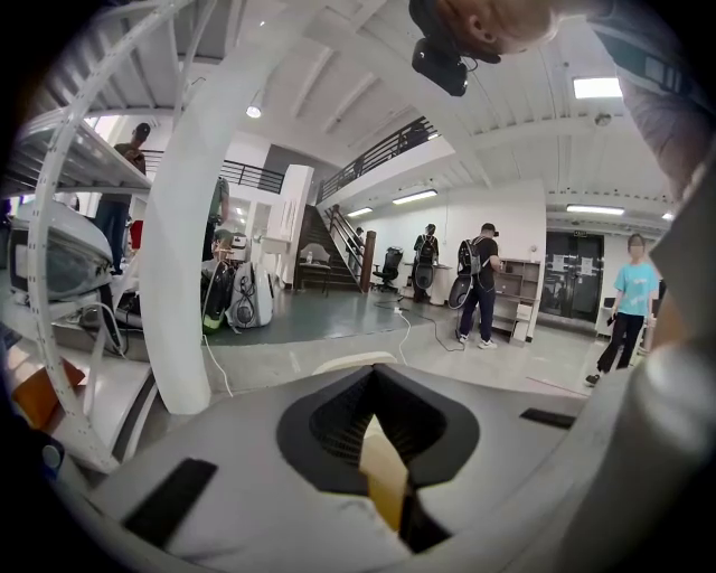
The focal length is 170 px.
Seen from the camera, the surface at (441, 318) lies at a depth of 1.94 m.
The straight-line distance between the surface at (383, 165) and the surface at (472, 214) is 1.94 m.
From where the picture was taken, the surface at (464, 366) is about 1.32 m away.
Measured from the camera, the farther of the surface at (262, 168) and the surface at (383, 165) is the surface at (262, 168).
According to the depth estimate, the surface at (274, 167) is 4.66 m from the camera.
